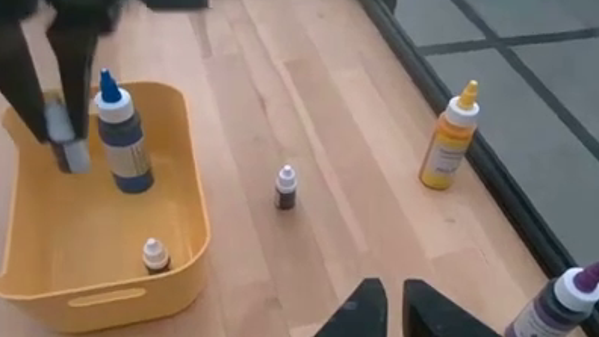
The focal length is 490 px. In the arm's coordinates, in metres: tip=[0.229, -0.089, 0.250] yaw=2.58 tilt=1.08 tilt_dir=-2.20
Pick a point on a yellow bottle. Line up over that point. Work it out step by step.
Yellow bottle: at (456, 124)
Where the gripper would land: below the image
Gap right in the image ≈ 0.116 m
Gap up in the image ≈ 0.304 m
Image right, in the arm's axes = (cos(yaw), sin(yaw)) = (cos(2.58), sin(2.58)) = (-0.846, 0.533)
Image up, in the arm's axes = (-sin(yaw), cos(yaw)) = (-0.533, -0.846)
Move = gap right × image right + gap up × image up = 0.116 × (-0.846, 0.533) + 0.304 × (-0.533, -0.846) = (-0.260, -0.195) m
Target = tip + move = (0.229, -0.089) + (-0.260, -0.195) = (-0.031, -0.284) m
Distance to move = √((-0.260)² + (-0.195)²) = 0.325 m
Lined up to begin with (within 0.02 m)? 0.325 ≥ 0.02, so no
